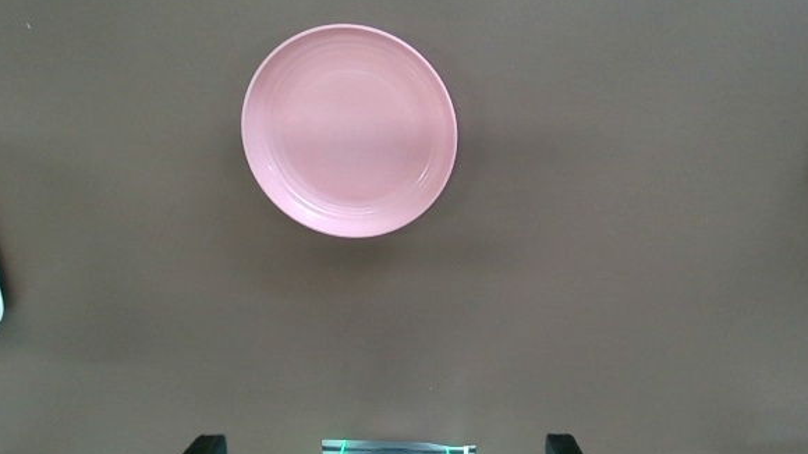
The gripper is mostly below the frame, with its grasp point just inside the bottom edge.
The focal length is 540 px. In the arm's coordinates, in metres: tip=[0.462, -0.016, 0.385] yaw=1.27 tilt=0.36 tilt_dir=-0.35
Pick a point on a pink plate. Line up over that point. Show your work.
Pink plate: at (351, 131)
Where the gripper would land: (416, 131)
Gap right in the image ~ -0.061 m
Gap up in the image ~ 0.001 m
Image right, in the arm's axes = (cos(yaw), sin(yaw)) = (cos(1.27), sin(1.27)) = (0.296, 0.955)
Image up, in the arm's axes = (-sin(yaw), cos(yaw)) = (-0.955, 0.296)
Move = gap right * image right + gap up * image up = -0.061 * (0.296, 0.955) + 0.001 * (-0.955, 0.296) = (-0.019, -0.058) m
Goal = tip + move = (0.462, -0.016) + (-0.019, -0.058) = (0.443, -0.074) m
Distance to move = sqrt((-0.019)**2 + (-0.058)**2) = 0.061 m
Lined up already (within 0.02 m)? 0.061 >= 0.02, so no
